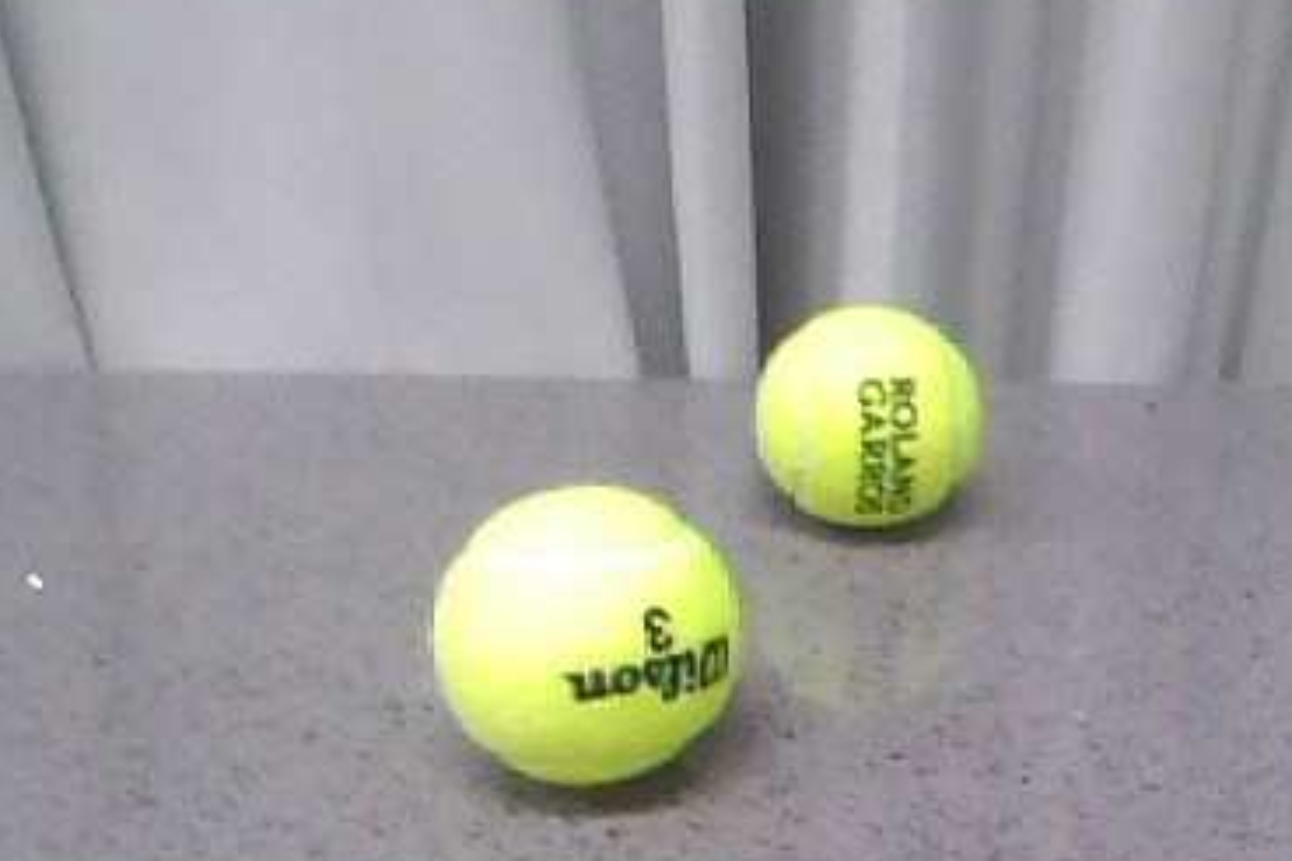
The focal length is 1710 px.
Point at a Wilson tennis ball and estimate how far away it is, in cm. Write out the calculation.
Position in the image: (589, 614)
Edge pixels: (432, 637), (740, 637)
Size in pixels = 740 − 432 = 308 px
True size ≈ 6.6 cm
Depth = focal length × true size ÷ size in pixels = 1710 × 6.6 ÷ 308 = 36.6 cm
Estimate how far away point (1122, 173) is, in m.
0.622
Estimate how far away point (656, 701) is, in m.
0.367
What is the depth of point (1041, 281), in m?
0.655
